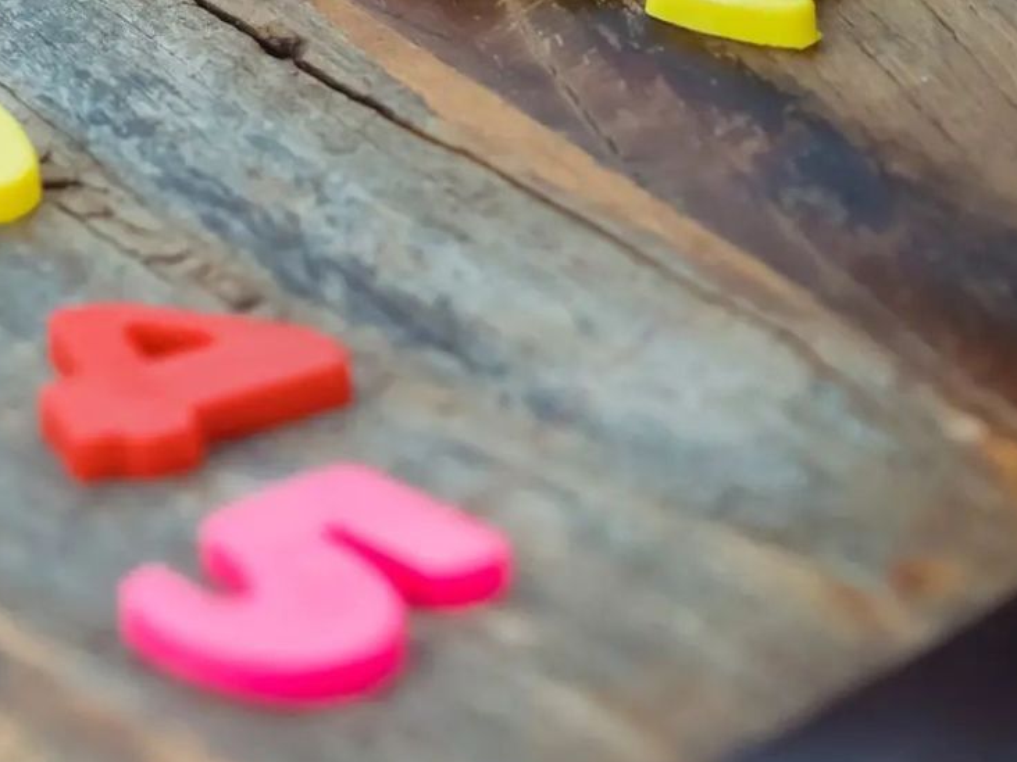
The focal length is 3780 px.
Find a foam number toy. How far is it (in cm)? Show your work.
Pixel: (311, 587)
Opposite edges: (128, 641), (498, 533)
Size in pixels = √((498 - 128)² + (641 - 533)²) = 385 px
Actual size ≈ 5.0 cm
Depth = focal length × actual size / size in pixels = 3780 × 5.0 / 385 = 49.1 cm
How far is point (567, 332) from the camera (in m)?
0.53
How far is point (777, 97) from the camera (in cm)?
58.2
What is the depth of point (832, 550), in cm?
49.8
